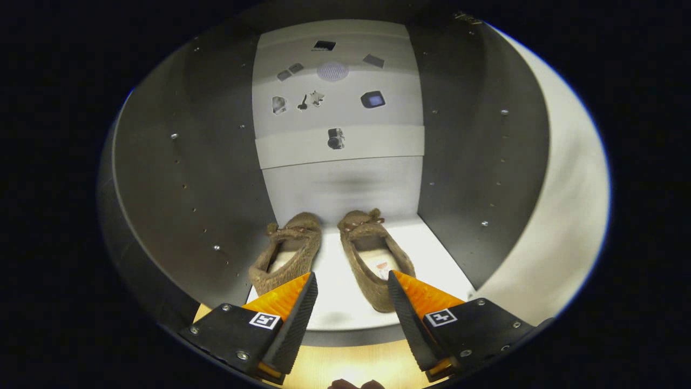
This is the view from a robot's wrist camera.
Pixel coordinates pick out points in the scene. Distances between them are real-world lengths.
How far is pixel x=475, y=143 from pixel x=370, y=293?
Around 24.8 cm.
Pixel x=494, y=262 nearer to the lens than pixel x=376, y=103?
Yep.
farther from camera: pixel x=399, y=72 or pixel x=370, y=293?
Pixel x=399, y=72.
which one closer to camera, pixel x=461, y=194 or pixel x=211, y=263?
Pixel x=211, y=263.
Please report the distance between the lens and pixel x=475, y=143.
Around 17.6 cm.
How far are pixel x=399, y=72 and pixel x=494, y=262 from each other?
Around 40.0 cm.
